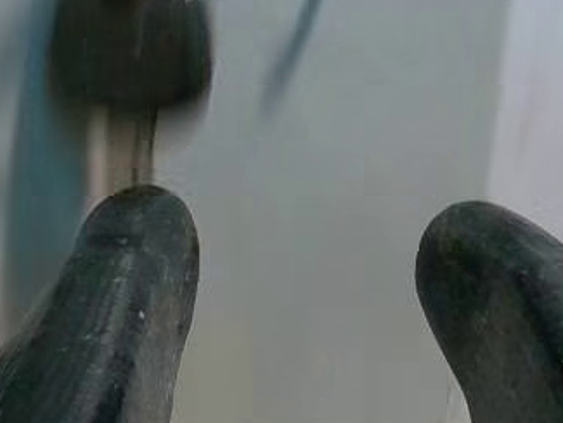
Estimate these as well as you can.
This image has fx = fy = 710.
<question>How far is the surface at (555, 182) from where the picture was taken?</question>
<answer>Approx. 26.1 centimetres</answer>
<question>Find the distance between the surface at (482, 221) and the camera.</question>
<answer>Approx. 9.3 centimetres</answer>
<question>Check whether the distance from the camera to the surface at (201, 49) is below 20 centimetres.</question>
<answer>Yes</answer>
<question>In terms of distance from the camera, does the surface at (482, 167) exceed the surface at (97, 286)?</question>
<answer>Yes</answer>
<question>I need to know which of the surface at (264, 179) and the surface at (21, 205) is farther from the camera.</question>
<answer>The surface at (264, 179)</answer>
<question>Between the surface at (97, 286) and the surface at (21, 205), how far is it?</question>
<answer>Approx. 9.0 centimetres</answer>
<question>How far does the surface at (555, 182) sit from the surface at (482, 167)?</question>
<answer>Approx. 4.4 centimetres</answer>
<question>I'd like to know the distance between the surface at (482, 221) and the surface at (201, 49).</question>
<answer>Approx. 7.1 centimetres</answer>
